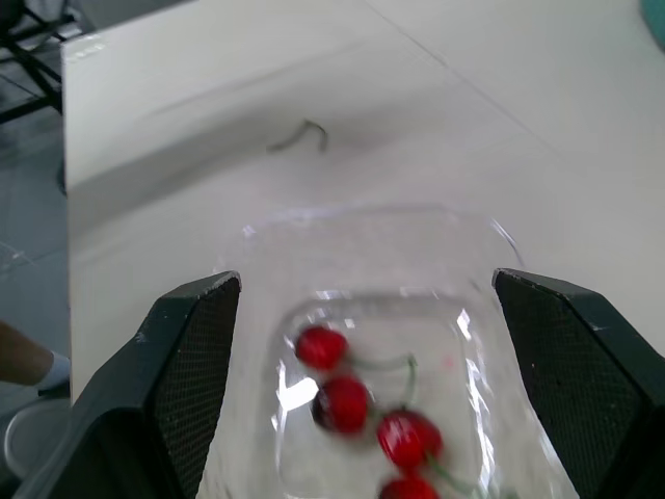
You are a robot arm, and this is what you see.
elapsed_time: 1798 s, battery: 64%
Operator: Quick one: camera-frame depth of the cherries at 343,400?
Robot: Somewhere near 0.201 m.
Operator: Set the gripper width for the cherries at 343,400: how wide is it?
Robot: I'd put it at 0.024 m.
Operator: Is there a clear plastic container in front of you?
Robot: Yes, there is.
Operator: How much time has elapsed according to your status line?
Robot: 1798 s
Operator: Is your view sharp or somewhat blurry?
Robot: Somewhat blurry.
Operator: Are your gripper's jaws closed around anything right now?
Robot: No, the jaws are open with nothing held between them.
